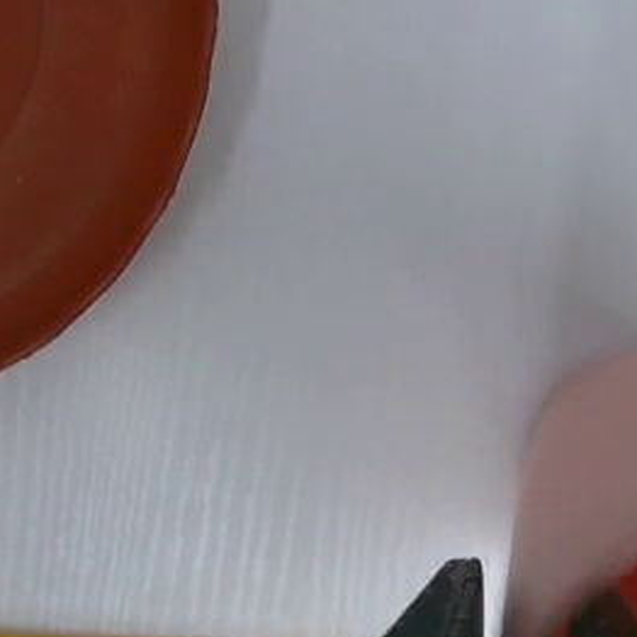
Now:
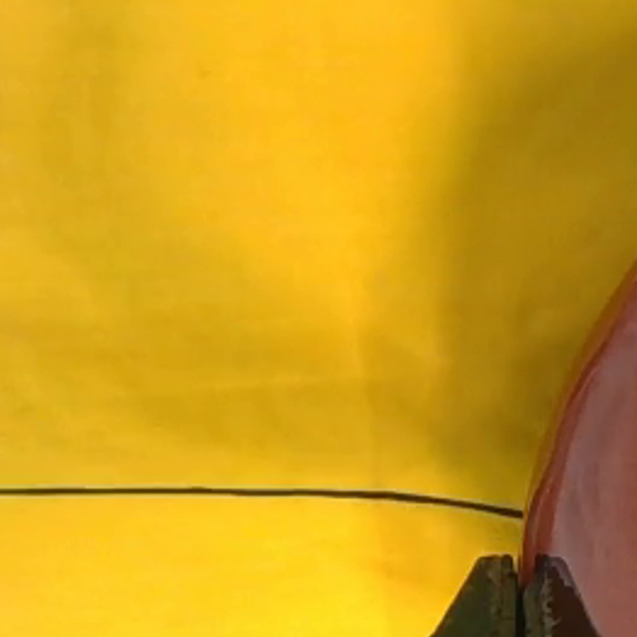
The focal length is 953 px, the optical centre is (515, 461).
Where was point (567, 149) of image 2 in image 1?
out of view
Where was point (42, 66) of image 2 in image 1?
out of view
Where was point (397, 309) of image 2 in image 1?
out of view
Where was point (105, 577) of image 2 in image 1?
out of view
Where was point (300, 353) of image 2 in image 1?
out of view
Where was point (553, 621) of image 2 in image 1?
on the gripper
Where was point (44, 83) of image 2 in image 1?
out of view
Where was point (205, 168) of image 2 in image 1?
out of view
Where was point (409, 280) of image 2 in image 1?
out of view
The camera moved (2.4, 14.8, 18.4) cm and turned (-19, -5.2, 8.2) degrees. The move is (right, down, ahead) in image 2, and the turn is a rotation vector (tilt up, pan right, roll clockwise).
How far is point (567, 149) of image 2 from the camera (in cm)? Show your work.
Match in image 1: out of view, so can't triangulate
Estimated depth ≈ 14.6 cm
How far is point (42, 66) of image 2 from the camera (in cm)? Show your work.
Match in image 1: out of view, so can't triangulate
Estimated depth ≈ 12.4 cm
